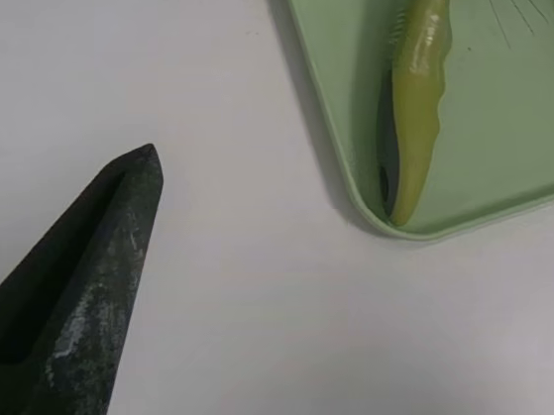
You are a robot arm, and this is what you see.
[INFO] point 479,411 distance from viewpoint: 29.5 centimeters
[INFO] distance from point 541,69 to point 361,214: 13.0 centimeters
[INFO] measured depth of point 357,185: 29.9 centimeters
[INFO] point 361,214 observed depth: 28.9 centimeters
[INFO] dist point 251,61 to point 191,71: 2.8 centimeters
